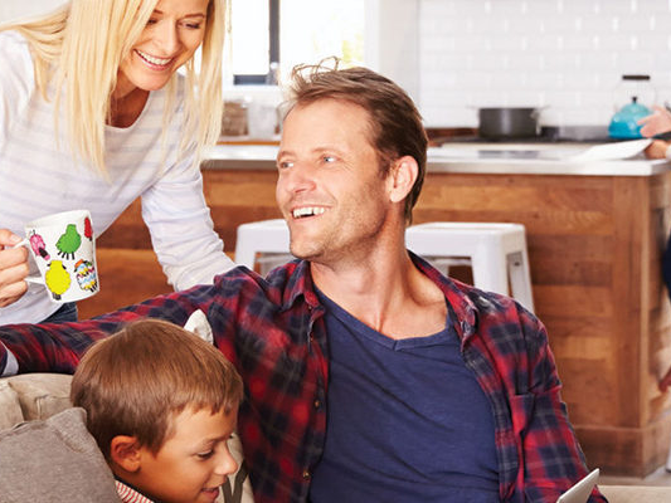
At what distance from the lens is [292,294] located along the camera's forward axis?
2037 millimetres

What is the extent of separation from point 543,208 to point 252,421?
2.40 m

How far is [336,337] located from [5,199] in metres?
0.61

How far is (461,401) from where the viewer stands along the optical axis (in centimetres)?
202

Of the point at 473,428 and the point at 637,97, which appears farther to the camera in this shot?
the point at 637,97

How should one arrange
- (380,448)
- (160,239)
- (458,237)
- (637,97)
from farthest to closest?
(637,97) > (458,237) > (160,239) > (380,448)

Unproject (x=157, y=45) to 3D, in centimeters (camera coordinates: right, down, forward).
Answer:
(-28, -33, 193)

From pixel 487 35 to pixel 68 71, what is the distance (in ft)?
17.6

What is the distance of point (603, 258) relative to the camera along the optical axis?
410 cm

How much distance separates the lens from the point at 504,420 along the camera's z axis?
2003 mm

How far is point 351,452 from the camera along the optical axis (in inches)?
78.0

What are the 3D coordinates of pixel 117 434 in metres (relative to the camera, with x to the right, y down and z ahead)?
(-0.27, 0.22, 1.47)

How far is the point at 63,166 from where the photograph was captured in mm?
2058

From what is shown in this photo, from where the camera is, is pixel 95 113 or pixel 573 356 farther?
pixel 573 356

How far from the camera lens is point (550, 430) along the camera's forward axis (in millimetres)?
2044

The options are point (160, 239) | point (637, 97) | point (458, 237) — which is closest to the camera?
point (160, 239)

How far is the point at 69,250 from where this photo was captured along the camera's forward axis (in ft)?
5.70

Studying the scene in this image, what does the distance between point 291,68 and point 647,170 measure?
6.84 feet

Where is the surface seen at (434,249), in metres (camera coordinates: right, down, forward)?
(0.31, -0.01, 3.73)

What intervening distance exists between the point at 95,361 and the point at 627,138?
16.6 ft

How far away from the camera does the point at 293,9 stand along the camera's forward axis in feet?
24.5

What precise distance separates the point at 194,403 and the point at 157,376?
0.06 metres
